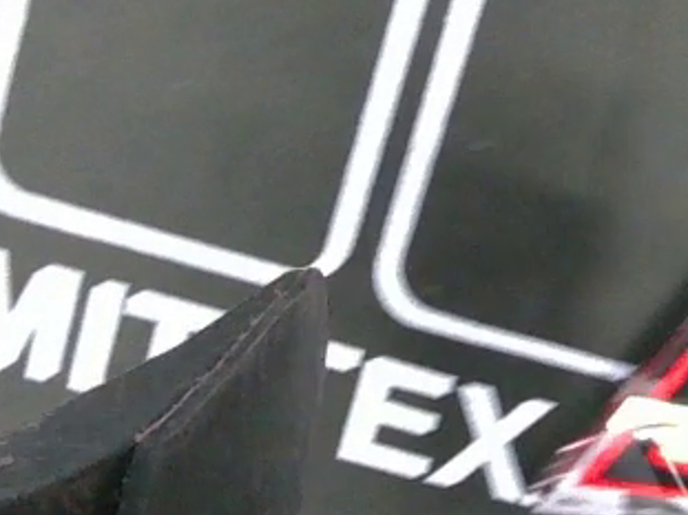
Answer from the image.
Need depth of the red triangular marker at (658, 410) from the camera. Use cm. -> 18.7 cm
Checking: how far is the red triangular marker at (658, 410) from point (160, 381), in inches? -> 4.6 in
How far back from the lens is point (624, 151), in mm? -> 178 mm
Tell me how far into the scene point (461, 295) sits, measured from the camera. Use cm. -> 18.9 cm
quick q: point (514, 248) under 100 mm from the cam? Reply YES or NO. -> NO
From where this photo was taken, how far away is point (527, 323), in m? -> 0.189 m
